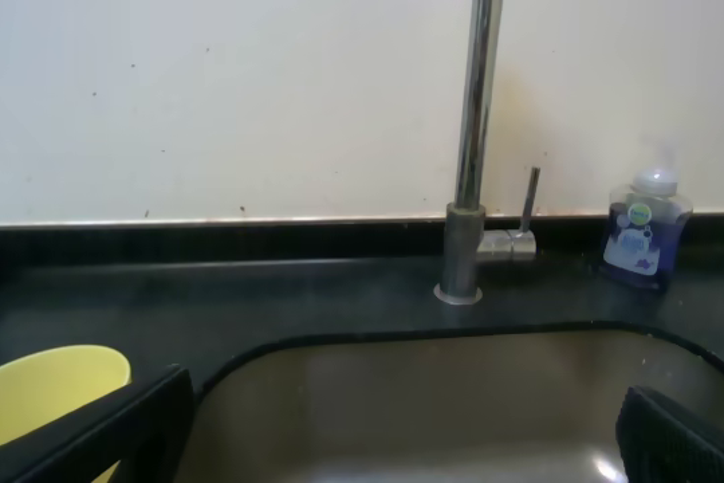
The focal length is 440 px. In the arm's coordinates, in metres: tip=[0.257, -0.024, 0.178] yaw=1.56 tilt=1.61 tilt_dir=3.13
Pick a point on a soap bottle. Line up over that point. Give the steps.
Soap bottle: at (645, 228)
Spot straight below the gripper: below the image
Gap right in the image ≈ 0.241 m
Gap up in the image ≈ 0.349 m
Image right, in the arm's axes = (cos(yaw), sin(yaw)) = (cos(1.56), sin(1.56)) = (0.011, 1.000)
Image up, in the arm's axes = (-sin(yaw), cos(yaw)) = (-1.000, 0.011)
Move = gap right * image right + gap up * image up = 0.241 * (0.011, 1.000) + 0.349 * (-1.000, 0.011) = (-0.346, 0.245) m
Target = tip + move = (0.257, -0.024) + (-0.346, 0.245) = (-0.089, 0.221) m
Distance to move = sqrt((-0.346)^2 + 0.245^2) = 0.424 m
Lined up to begin with (within 0.02 m)? 0.424 >= 0.02, so no
